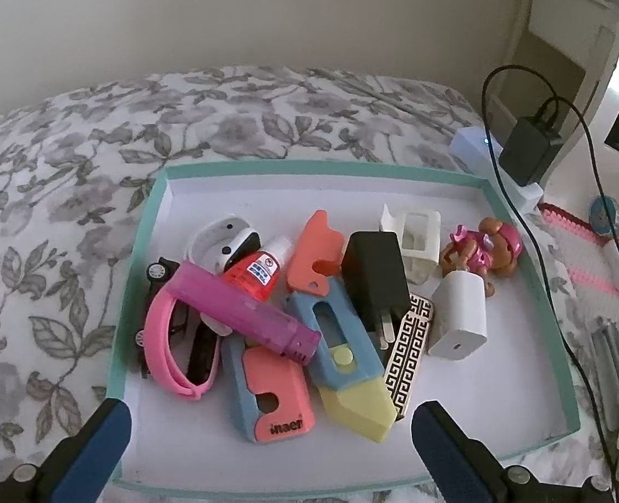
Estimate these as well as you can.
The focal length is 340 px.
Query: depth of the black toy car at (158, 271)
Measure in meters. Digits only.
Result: 0.185
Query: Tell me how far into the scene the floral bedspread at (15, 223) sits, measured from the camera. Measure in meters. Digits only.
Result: 0.247
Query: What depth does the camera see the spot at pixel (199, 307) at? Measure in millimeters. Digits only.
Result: 156
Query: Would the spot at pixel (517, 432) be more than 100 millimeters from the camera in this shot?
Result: Yes.
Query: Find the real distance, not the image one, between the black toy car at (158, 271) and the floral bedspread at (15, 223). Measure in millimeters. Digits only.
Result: 220
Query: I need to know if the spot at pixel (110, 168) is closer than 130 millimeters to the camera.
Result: No.
